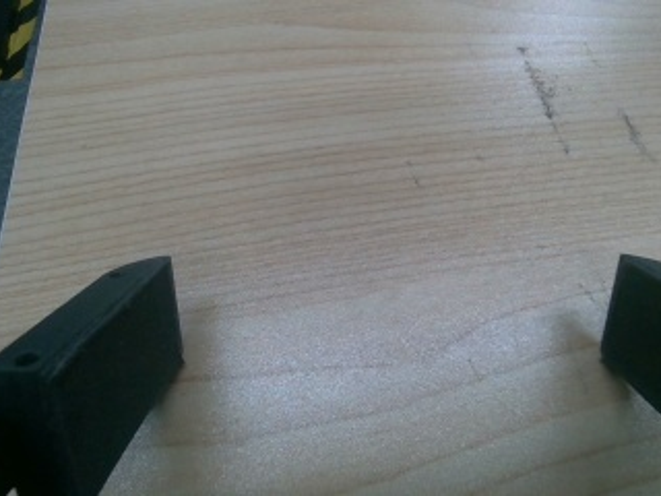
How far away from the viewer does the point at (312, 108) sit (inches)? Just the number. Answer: 5.1
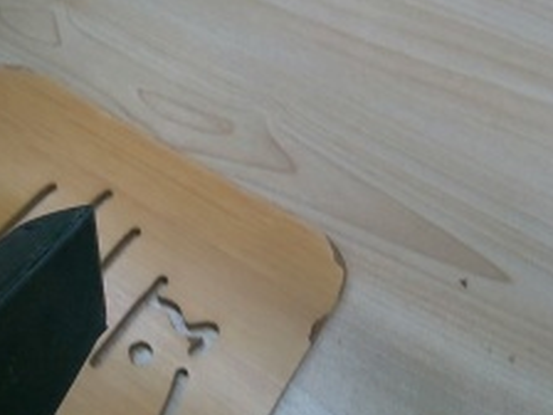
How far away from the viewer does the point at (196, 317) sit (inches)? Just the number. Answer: 5.6
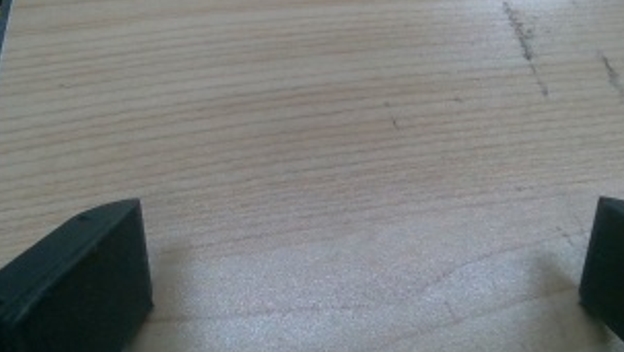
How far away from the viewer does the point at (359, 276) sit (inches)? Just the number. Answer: 3.9
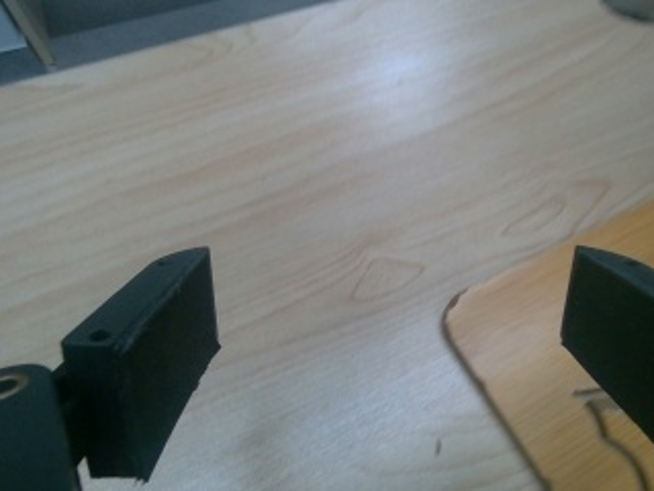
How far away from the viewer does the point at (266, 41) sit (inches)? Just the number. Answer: 10.0
